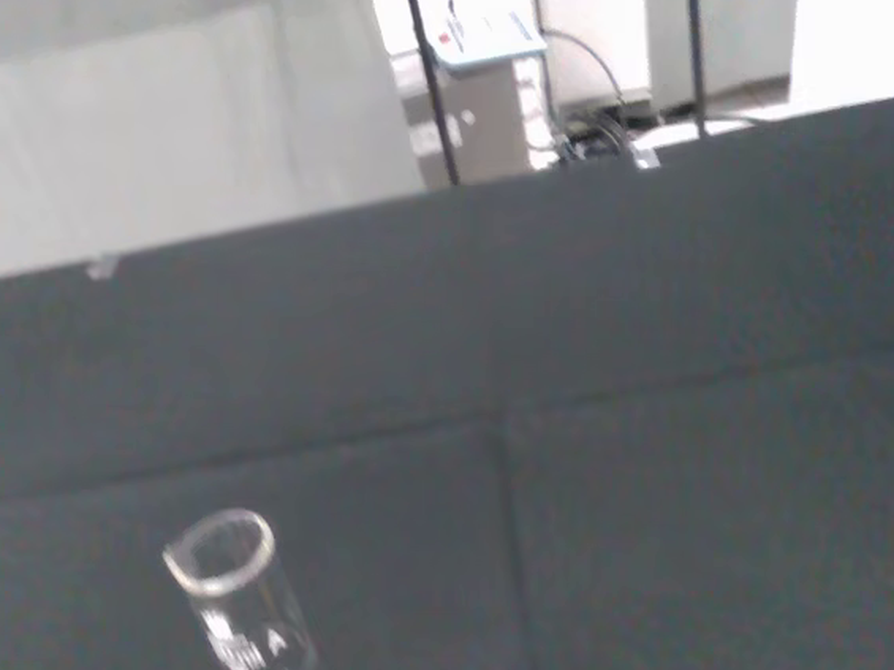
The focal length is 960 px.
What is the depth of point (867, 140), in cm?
79.3
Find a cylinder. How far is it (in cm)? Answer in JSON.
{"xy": [253, 648], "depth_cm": 26.8}
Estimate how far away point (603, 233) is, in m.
0.761
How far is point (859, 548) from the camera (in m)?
0.469
